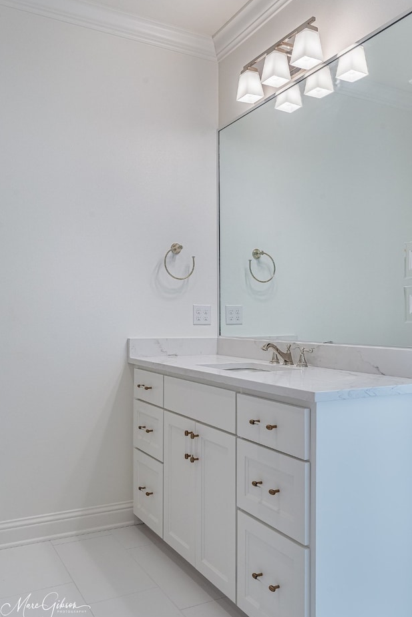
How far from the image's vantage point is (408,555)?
1.56 metres

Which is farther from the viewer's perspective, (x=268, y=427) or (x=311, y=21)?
(x=311, y=21)

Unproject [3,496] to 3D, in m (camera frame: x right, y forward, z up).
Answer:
(-0.90, 2.37, -0.84)

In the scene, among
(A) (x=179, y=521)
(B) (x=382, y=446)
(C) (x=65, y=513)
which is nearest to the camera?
(B) (x=382, y=446)

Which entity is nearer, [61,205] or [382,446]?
[382,446]

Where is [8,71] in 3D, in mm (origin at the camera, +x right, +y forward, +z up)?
(-895, 2410, 1077)

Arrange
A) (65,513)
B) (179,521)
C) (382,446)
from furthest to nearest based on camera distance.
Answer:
(65,513), (179,521), (382,446)

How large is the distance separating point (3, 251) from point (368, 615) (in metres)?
1.98

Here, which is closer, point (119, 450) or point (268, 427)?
point (268, 427)

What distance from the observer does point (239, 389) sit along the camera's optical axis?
1748 millimetres

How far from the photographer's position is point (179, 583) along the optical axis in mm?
2027

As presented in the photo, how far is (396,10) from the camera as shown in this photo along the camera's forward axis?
181 cm

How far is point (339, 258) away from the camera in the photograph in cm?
212

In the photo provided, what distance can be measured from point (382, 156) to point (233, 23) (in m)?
1.26

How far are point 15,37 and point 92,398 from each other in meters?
1.71

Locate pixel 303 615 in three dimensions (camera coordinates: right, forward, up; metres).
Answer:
(0.26, 1.39, -0.81)

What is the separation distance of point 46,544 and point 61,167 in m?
1.75

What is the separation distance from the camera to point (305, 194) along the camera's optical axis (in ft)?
7.79

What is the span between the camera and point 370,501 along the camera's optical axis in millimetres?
1479

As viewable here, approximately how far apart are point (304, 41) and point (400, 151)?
2.24 feet

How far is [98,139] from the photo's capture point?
8.61 ft

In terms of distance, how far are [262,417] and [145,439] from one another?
1042mm

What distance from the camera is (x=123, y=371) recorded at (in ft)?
8.76
